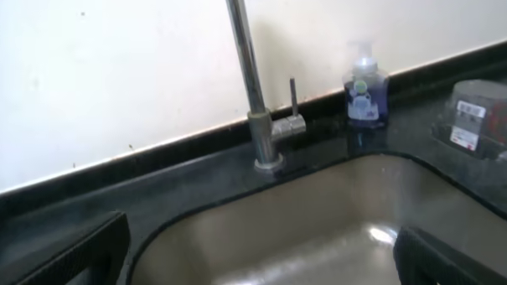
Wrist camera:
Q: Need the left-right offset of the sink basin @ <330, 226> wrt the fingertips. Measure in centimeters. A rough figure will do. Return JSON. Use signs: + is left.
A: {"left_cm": -11}
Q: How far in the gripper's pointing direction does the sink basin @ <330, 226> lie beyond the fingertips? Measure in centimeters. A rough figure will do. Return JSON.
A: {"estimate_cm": 27}
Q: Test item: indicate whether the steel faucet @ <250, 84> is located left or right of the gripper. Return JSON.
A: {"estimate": "left"}
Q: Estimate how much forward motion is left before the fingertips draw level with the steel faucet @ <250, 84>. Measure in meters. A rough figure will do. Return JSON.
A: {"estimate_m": 0.34}
